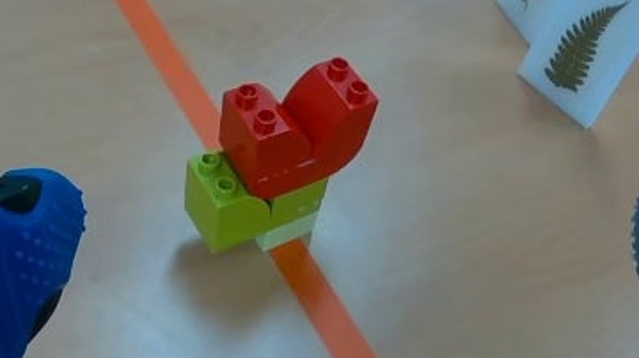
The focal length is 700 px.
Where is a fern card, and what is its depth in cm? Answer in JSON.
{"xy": [611, 4], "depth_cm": 42.9}
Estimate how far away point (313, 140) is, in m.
0.31
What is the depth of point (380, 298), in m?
0.36
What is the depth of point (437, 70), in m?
0.48
